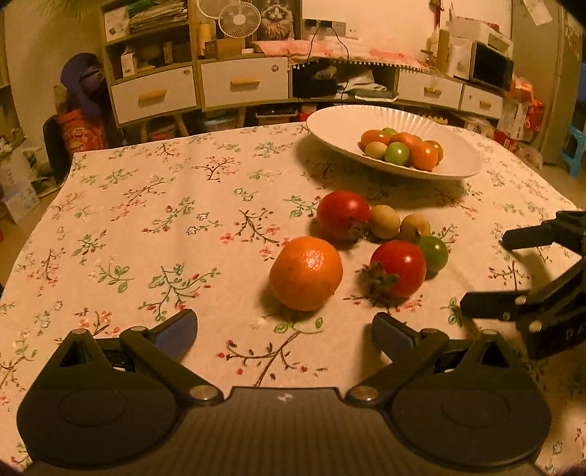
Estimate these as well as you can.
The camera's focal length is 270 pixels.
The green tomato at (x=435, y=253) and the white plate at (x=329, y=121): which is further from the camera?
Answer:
I think the white plate.
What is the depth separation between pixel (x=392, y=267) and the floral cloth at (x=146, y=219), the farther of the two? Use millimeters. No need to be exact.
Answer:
Roughly 70 millimetres.
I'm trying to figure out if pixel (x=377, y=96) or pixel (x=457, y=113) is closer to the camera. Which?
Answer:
Should be pixel (x=377, y=96).
